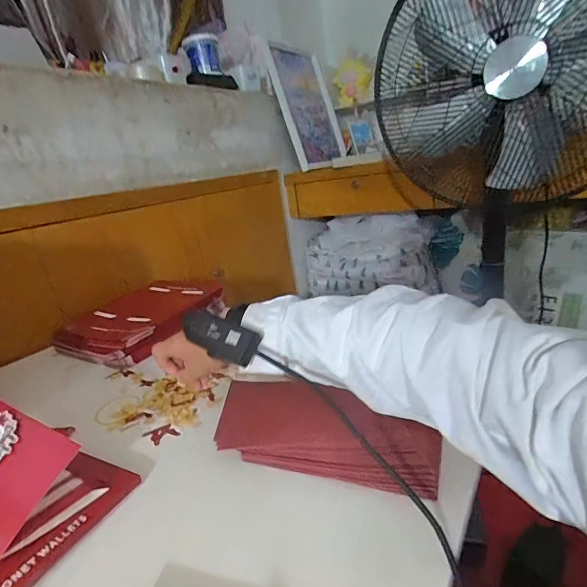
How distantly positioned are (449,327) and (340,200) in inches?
47.99

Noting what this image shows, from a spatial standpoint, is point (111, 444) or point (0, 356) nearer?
point (111, 444)

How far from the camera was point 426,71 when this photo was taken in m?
0.784

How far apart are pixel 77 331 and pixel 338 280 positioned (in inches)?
38.51

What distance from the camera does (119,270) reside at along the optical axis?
0.844 metres

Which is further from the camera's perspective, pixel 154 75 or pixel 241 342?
pixel 154 75

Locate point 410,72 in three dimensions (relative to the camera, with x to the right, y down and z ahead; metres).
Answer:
(0.240, -0.451, 0.790)

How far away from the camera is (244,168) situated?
127.9 cm

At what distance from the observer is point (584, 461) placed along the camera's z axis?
18.9cm

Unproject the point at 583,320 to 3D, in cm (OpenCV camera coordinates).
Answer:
(77.6, 7.3, 103.2)

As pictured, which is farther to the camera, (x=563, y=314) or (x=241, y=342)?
(x=563, y=314)

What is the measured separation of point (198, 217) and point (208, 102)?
31.8 cm

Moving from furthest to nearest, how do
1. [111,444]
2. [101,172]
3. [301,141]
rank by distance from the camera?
[301,141], [101,172], [111,444]

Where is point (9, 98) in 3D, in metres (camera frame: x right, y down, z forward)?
(-0.503, -0.346, 0.685)

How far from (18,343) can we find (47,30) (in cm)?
107.2

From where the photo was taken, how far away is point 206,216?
3.698 feet

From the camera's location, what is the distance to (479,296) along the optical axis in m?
1.345

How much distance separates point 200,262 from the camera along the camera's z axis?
111.6 cm

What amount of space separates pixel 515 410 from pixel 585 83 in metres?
0.709

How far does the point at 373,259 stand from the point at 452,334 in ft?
3.708

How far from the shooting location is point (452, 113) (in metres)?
0.771

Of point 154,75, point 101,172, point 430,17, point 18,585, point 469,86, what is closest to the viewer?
point 18,585

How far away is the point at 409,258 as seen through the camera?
1349 mm
